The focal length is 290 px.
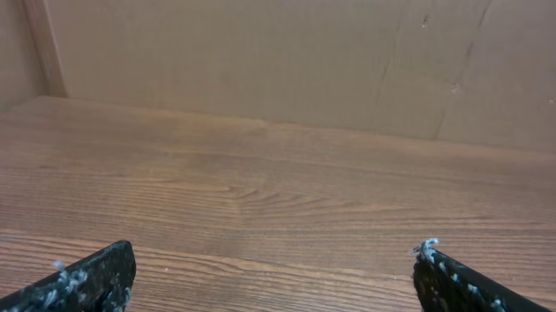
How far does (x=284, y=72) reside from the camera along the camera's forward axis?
581 millimetres

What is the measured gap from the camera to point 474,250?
0.340m

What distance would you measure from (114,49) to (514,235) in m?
0.750

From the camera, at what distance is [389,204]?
40.6 cm

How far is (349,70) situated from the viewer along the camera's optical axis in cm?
57.0

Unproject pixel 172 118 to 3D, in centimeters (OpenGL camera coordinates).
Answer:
(-21.8, 7.7, -59.2)

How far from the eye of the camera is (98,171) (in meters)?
0.411

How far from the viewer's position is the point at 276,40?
0.551 meters

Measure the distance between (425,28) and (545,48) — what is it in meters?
0.228

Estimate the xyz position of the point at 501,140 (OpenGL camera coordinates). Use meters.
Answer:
(0.490, 0.034, -0.620)

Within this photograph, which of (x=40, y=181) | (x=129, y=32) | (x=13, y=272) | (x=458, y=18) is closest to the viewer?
(x=13, y=272)

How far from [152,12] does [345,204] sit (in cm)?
49.8

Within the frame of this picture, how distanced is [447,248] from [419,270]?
30.2cm

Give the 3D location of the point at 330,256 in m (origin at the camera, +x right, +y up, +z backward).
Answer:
(0.058, -0.110, -0.315)

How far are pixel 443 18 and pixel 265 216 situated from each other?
1.574 ft

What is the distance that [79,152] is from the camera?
0.451 meters

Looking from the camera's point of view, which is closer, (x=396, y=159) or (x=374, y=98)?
(x=396, y=159)

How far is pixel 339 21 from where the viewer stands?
20.83 inches

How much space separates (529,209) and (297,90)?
43.6 cm

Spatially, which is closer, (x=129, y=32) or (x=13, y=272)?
(x=13, y=272)

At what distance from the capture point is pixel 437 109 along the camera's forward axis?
1.956 ft

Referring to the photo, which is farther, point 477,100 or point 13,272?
point 477,100

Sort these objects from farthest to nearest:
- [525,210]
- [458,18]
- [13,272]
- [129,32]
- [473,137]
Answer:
[473,137] > [129,32] > [458,18] > [525,210] > [13,272]
